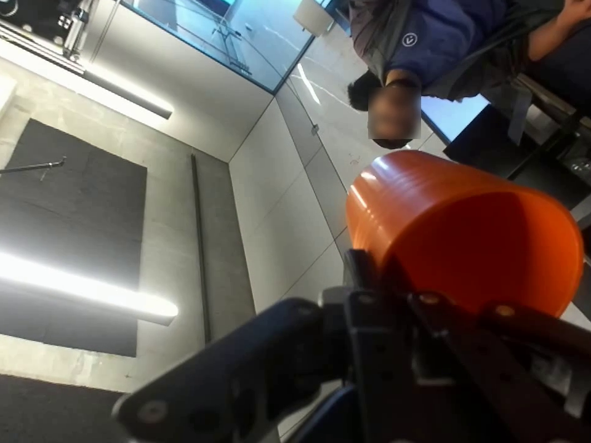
Give the depth of the point at (10, 279) relative to the camera.
(A) 2.17 m
(B) 1.45 m
Answer: A
Could you figure out which of the point at (251, 156) and the point at (132, 96) is farther away?
(A) the point at (251, 156)
(B) the point at (132, 96)
Answer: A
Work out how far the point at (441, 239) is from the camera's viewpoint.
(A) 0.44 m
(B) 0.22 m
Answer: B
Estimate how far from the lens the point at (133, 112) is.
(A) 2.73 m
(B) 4.91 m
Answer: B
